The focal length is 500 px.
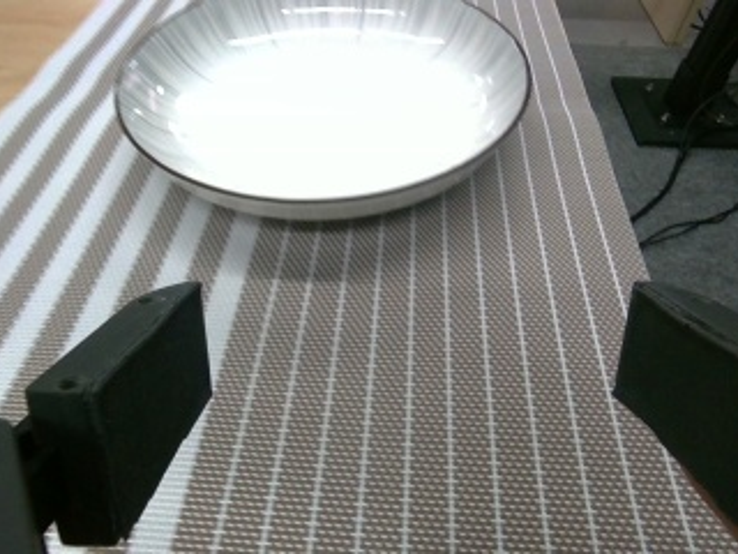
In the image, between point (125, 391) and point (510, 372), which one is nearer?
point (125, 391)

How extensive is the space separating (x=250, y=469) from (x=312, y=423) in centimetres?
2.2

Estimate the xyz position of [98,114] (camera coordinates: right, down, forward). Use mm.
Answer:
(-140, -84, 259)

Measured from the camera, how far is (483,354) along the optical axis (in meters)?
0.170

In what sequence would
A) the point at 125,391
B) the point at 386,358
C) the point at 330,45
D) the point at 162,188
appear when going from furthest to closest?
the point at 330,45
the point at 162,188
the point at 386,358
the point at 125,391

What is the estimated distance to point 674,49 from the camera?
1.563 metres

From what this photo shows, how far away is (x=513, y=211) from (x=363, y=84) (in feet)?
0.364

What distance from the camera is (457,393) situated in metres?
0.162

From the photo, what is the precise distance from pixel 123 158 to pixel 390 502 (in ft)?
0.642

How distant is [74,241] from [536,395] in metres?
0.188

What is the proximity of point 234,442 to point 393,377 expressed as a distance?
5.4cm

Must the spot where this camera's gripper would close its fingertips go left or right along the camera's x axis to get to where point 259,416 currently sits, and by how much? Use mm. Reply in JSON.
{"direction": "left", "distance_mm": 44}

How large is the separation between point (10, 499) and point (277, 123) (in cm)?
21.9

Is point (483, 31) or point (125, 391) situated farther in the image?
point (483, 31)

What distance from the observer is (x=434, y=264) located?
0.637ft

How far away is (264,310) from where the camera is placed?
0.183 meters

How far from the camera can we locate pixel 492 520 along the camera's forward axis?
0.454 ft

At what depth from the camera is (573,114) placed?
0.252 m

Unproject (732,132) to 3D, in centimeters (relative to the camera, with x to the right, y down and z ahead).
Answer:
(92.1, -36.6, 125.4)

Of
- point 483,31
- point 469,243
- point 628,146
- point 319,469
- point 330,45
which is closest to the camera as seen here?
point 319,469

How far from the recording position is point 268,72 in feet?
0.882

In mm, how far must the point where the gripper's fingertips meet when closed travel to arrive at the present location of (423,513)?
66

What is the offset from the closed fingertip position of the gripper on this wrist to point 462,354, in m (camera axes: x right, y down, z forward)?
(0.022, 0.020, 0.058)

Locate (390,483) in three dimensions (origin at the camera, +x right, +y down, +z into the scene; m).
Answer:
(0.006, 0.060, 0.145)

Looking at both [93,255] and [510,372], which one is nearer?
[510,372]

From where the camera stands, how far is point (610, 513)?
139mm

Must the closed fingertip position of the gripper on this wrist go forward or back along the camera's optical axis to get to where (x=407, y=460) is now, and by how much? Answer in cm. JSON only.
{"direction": "forward", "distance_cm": 3.7}
